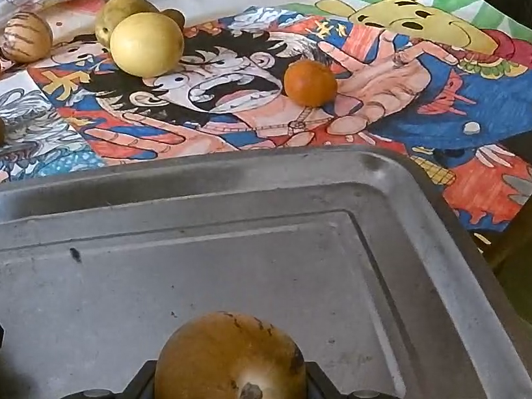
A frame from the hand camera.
Operator: Lowering the maximum range of a depth filter until one of the tan fruit @ x=231, y=373 or the small orange fruit @ x=311, y=83 is dropped, which goes first?
Robot: The small orange fruit
Operator: Which side edge of the frame is the yellow fruit @ x=145, y=41 closest to: left or right?
Robot: Left
Operator: If this image were projected onto a thin translucent screen, which side of the yellow fruit @ x=145, y=41 would the small orange fruit @ x=311, y=83 seem to be on, left or right, to someone standing beside the projector?
Robot: Right
Operator: If this photo were rotated 90 degrees clockwise, would the tan fruit @ x=231, y=373 end up above or below the small orange fruit @ x=311, y=83?
Robot: Above
Operator: If you ran a tape measure from the lens to each object, which of the tan fruit @ x=231, y=373 or the small orange fruit @ x=311, y=83 would give the smaller reading?
Robot: The tan fruit
